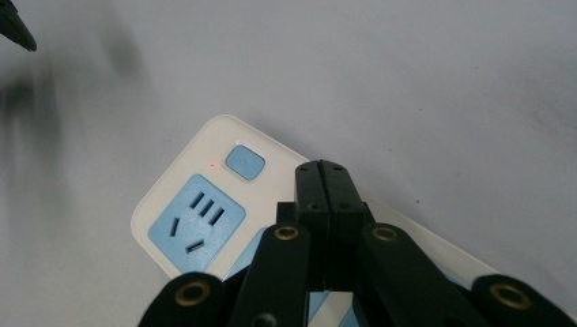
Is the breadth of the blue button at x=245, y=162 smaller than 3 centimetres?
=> Yes
